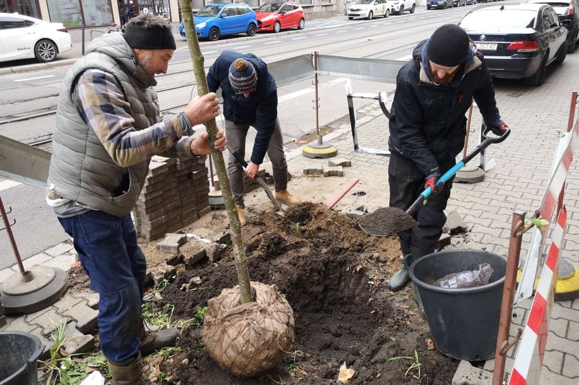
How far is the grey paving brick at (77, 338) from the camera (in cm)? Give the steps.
Edge pixels: (73, 321), (73, 354)
Actual span ≈ 23.1 cm
Span in the image = 354 − 321 = 33 px
Focal length ≈ 450 px
Distance = focal length × actual span / span in the image = 450 × 23.1 / 33 = 315.0 cm
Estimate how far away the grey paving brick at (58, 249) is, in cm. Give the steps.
Edge pixels: (48, 254), (70, 244)
Actual span ≈ 25.6 cm
Span in the image = √((70 − 48)² + (254 − 244)²) = 24 px
Distance = focal length × actual span / span in the image = 450 × 25.6 / 24 = 480.0 cm
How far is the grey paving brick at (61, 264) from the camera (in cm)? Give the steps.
Edge pixels: (45, 262), (75, 262)
Actual span ≈ 29.7 cm
Span in the image = 75 − 45 = 30 px
Distance = focal length × actual span / span in the image = 450 × 29.7 / 30 = 445.5 cm
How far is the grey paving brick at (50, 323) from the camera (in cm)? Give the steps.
Edge pixels: (29, 322), (71, 319)
Actual span ≈ 31.3 cm
Span in the image = √((71 − 29)² + (322 − 319)²) = 42 px
Distance = focal length × actual span / span in the image = 450 × 31.3 / 42 = 335.4 cm
